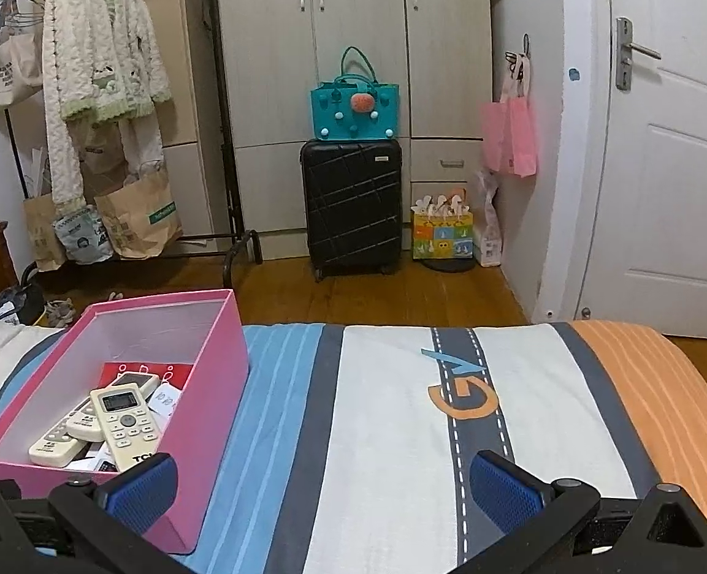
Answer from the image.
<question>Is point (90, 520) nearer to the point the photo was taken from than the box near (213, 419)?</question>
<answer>Yes</answer>
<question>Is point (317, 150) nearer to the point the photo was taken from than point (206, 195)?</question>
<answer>Yes</answer>
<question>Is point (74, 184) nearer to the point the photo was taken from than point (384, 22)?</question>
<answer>Yes</answer>
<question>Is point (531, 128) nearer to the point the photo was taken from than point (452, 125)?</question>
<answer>Yes</answer>
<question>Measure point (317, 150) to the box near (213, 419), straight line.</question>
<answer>Close to 1.30 meters.</answer>
